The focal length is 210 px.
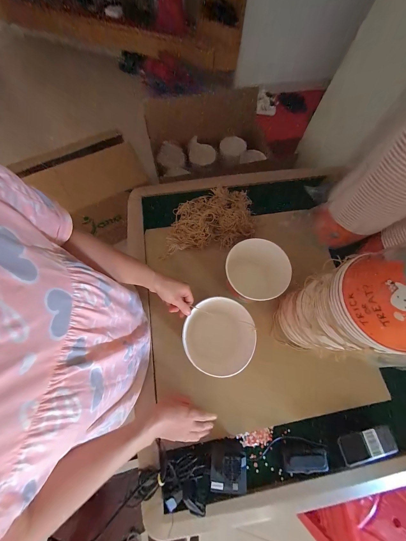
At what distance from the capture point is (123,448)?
0.369m

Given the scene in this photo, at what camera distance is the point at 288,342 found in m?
0.590

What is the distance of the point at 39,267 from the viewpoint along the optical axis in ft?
0.790

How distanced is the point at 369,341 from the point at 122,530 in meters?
0.953

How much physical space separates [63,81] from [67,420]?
0.973 metres

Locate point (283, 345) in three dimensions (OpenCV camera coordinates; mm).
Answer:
(224, 204, 591)

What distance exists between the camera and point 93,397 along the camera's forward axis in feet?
0.934

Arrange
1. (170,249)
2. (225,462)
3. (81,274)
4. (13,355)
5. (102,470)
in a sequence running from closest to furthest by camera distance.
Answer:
(13,355) → (81,274) → (102,470) → (225,462) → (170,249)

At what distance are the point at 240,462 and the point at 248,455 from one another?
0.163ft

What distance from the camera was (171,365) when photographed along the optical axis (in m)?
0.583

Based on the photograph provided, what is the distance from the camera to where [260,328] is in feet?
2.015

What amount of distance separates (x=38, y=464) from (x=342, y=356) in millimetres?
613

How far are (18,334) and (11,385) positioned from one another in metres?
0.045

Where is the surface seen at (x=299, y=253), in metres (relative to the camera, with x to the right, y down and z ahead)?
(0.335, -0.064, 0.713)

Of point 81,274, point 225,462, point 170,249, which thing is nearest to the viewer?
point 81,274

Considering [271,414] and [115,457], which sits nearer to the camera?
[115,457]

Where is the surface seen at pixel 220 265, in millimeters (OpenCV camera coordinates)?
(57, -21, 665)

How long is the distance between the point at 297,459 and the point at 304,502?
0.238 ft

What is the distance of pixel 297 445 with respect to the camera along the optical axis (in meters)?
0.522

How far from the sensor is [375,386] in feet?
1.721

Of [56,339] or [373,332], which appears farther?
[373,332]

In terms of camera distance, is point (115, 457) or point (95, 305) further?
point (115, 457)

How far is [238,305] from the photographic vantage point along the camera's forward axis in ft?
1.585
